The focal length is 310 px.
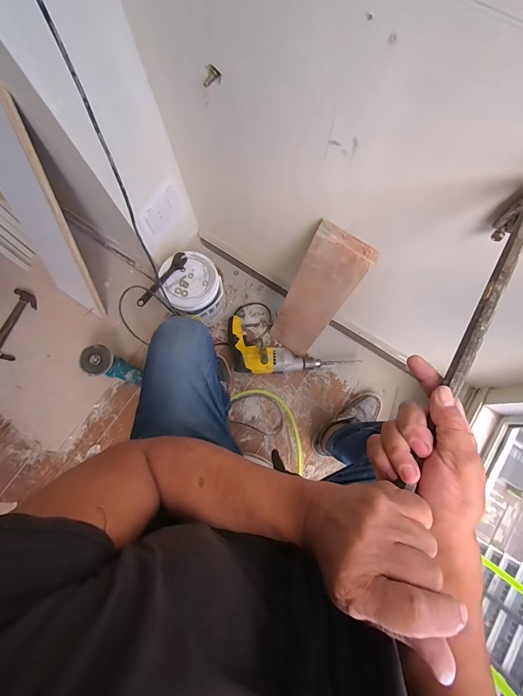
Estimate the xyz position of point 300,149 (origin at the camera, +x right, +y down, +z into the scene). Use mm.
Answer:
(68, -349, 539)

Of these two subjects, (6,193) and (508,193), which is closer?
(508,193)

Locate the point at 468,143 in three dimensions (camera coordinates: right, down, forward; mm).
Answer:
(248, -245, 366)

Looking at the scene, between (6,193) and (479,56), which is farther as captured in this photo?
(6,193)

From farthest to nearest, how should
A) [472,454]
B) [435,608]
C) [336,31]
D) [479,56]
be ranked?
[336,31]
[479,56]
[472,454]
[435,608]

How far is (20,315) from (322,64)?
1.124 meters

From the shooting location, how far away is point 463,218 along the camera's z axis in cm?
45.7

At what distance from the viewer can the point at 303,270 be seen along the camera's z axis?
2.465 ft

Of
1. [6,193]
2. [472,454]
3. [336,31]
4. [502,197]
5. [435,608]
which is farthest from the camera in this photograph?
[6,193]

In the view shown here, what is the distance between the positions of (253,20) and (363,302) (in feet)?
1.730

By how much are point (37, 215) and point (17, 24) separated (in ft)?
2.271

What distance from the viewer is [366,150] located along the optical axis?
45.2 centimetres

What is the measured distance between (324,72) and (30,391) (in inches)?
45.20

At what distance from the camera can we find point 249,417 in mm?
998

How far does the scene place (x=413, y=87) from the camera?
1.149 feet

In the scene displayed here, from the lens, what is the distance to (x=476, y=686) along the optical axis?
0.249 meters

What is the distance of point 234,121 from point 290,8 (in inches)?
8.49

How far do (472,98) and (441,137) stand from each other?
49 mm

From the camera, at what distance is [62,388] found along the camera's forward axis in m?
1.013

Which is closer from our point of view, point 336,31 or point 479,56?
point 479,56

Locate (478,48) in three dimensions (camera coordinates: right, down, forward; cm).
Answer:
(21.3, -29.3, 30.0)

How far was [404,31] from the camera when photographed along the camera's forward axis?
1.049 feet

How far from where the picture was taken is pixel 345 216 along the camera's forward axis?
1.962ft
